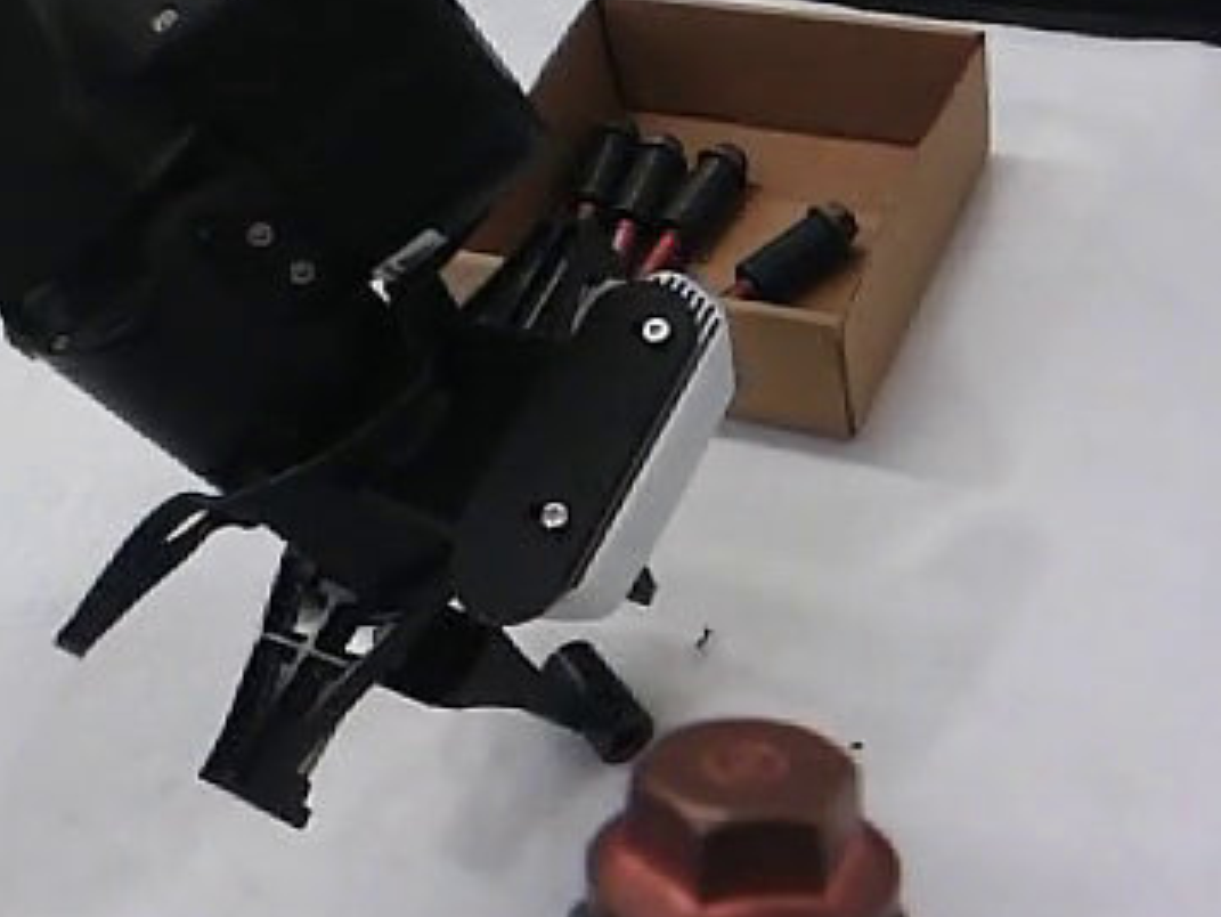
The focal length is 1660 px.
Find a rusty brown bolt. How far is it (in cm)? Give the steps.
Position in the image: (743, 850)
Opposite edges: (600, 838), (880, 838)
Apparent span = 880 - 600 = 280 px
Real span: about 1.7 cm
Depth = focal length * real span / apparent span = 1660 * 1.7 / 280 = 10.1 cm
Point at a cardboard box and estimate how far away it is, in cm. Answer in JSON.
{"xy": [849, 111], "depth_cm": 59.5}
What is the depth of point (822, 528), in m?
0.498
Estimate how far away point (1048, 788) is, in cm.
43.5
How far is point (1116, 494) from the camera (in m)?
0.490
